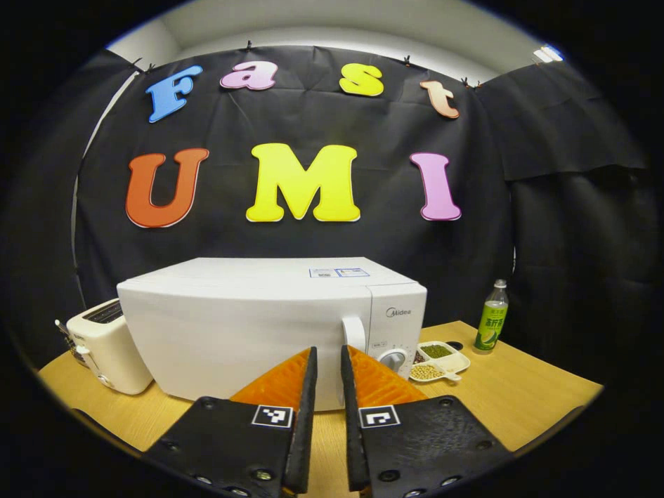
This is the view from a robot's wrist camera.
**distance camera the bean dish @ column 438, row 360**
376 mm

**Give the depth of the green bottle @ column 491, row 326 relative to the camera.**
370 mm

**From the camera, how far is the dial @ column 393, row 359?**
237 mm

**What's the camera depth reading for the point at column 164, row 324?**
200 mm

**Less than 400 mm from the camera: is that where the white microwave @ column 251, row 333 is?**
Yep

